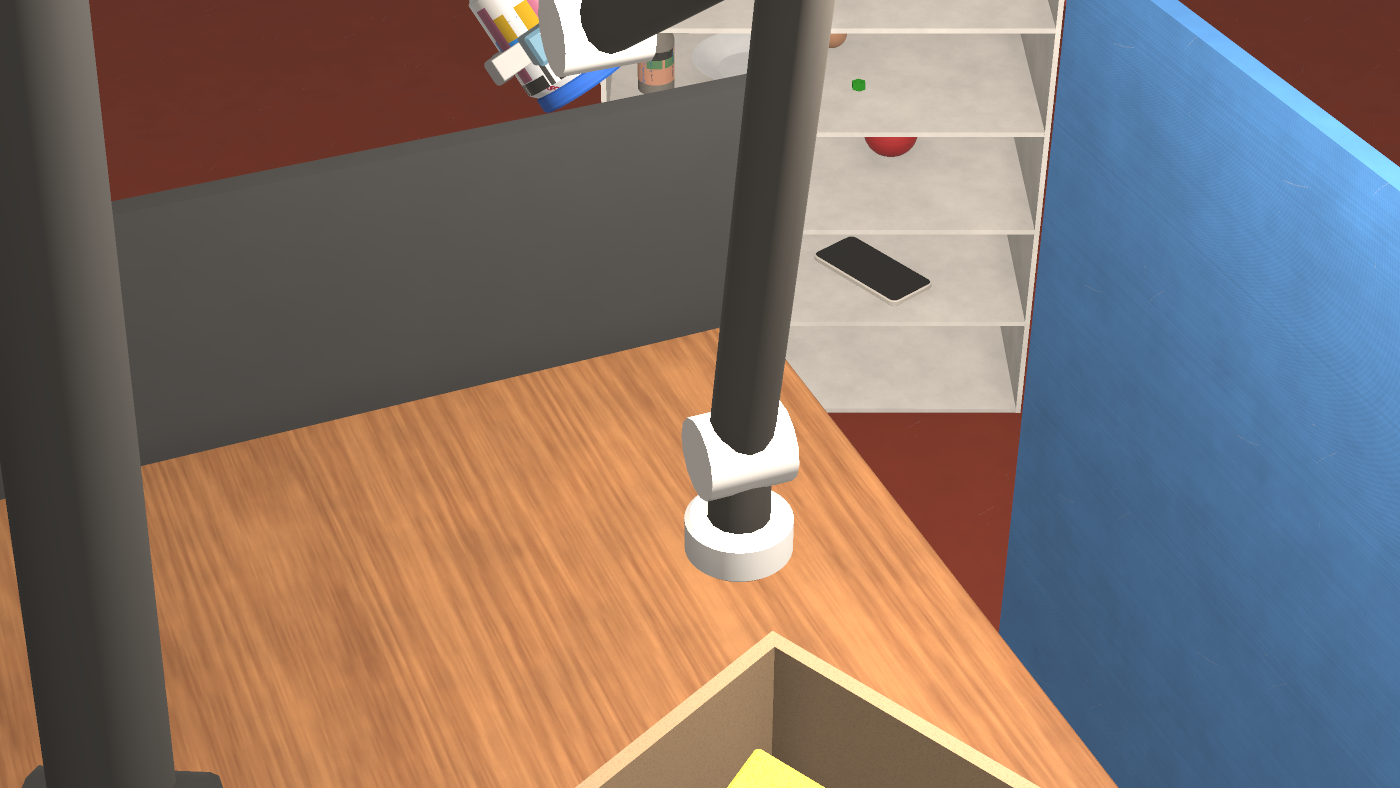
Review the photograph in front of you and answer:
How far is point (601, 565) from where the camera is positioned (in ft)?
5.326

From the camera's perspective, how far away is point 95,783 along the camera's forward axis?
3.812 feet

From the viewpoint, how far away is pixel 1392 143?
3480 millimetres

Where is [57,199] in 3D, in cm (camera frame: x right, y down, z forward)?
(-30.1, -9.1, 102.7)

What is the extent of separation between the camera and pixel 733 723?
137.6cm

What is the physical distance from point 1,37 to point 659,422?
0.846 meters

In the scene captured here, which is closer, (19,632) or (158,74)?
(19,632)

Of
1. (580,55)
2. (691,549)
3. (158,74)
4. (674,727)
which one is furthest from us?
(158,74)

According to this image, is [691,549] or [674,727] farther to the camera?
[691,549]

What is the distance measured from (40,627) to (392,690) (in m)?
0.420

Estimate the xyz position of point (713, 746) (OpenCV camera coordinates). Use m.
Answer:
(0.008, 0.220, 1.368)

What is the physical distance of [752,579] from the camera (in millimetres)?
1603

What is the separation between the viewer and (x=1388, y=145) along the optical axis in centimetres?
347.5

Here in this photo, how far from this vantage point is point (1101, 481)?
199.0 centimetres

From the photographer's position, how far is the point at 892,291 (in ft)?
9.395

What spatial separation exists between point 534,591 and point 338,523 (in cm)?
17.2

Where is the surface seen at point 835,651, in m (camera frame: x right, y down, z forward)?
(0.096, 0.182, 1.549)

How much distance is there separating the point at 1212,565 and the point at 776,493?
0.430 meters

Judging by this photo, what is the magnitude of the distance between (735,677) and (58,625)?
425mm

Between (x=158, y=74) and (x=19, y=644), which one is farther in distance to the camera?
(x=158, y=74)

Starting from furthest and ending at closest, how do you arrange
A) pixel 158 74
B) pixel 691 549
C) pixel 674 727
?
pixel 158 74, pixel 691 549, pixel 674 727

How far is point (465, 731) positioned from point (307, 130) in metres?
2.185

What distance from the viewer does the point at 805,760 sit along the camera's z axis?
141.1 centimetres
